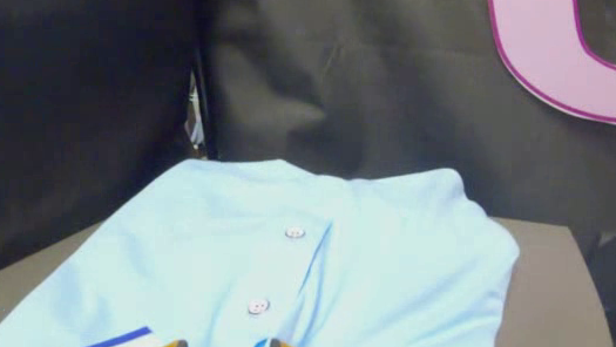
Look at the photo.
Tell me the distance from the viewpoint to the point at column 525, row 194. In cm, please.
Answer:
It's about 42.6 cm away.
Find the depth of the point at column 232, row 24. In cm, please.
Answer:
Looks like 47.6 cm.
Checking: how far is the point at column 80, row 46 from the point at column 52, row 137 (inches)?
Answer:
approx 4.0 in
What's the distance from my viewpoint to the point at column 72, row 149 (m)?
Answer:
I'd say 0.314 m.
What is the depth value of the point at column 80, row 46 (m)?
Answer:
Maybe 0.290 m.
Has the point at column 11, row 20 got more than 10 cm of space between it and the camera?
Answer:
Yep
